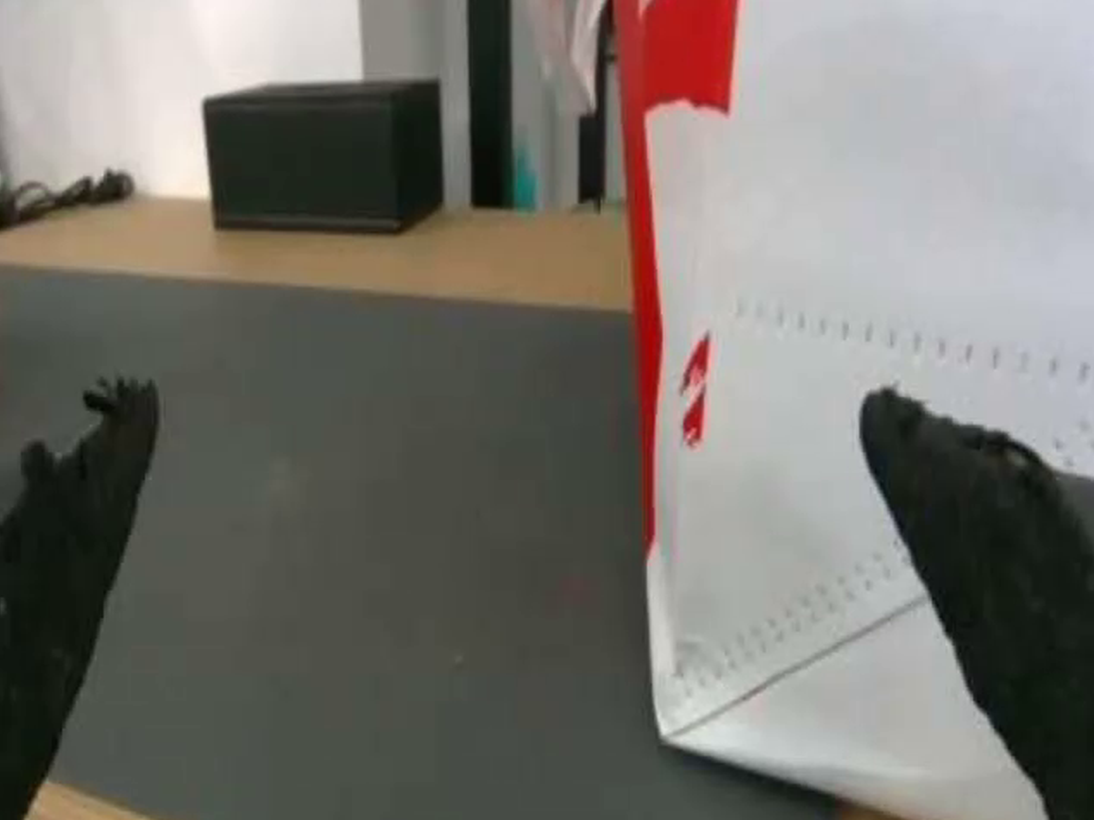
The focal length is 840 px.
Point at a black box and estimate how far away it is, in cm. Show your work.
Position in the image: (306, 154)
Endpoints: (209, 162), (440, 154)
Apparent span = sqrt((440 - 209)**2 + (162 - 154)**2) = 231 px
Real span ~ 22.4 cm
Depth = focal length * real span / apparent span = 840 * 22.4 / 231 = 81.5 cm
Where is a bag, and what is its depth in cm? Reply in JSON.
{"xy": [944, 28], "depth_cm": 17.7}
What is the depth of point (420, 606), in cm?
30.9
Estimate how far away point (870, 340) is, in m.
0.198
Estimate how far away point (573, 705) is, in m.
0.264
